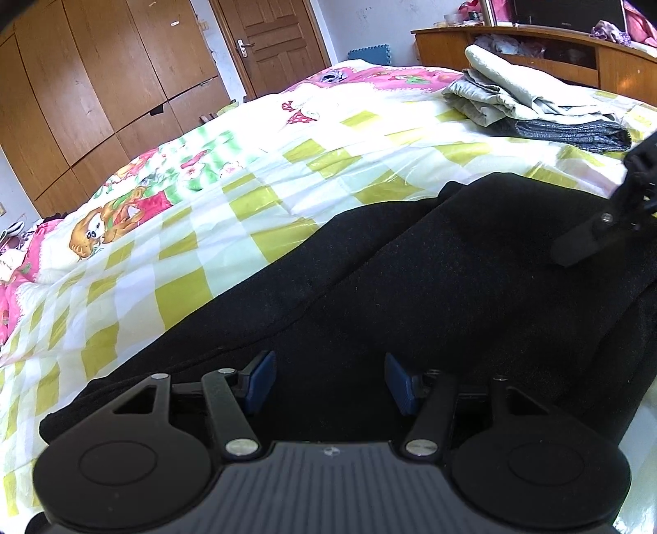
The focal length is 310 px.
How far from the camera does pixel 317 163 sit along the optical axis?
374 mm

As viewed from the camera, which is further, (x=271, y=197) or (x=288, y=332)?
(x=271, y=197)

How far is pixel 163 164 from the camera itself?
0.754 metres

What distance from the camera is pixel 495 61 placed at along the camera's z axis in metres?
0.317

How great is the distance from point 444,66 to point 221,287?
1528mm

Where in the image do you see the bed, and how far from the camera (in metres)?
(246,197), 0.364 metres

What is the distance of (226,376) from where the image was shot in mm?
98

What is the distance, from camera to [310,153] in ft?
1.367

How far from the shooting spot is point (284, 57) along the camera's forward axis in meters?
2.140

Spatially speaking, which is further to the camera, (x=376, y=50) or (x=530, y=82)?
(x=376, y=50)

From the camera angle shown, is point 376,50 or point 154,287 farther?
point 376,50

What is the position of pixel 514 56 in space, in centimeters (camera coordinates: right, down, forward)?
(71.9, -89.2, 78.3)

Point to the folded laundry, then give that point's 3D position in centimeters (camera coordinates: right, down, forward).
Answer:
[534, 111], at (24.5, -20.8, 26.5)

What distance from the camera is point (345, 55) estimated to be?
220.8 cm

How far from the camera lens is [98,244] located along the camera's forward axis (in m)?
0.508

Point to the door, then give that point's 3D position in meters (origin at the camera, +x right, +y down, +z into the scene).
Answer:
(271, 41), at (-0.508, -2.098, 2.008)

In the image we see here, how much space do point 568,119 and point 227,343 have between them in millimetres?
452

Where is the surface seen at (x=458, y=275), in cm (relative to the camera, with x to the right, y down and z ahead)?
(6.9, -0.5, 15.6)

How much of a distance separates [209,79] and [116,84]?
0.661m

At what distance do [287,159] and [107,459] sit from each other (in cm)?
44.7

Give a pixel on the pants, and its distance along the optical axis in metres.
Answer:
(411, 288), 0.161 metres
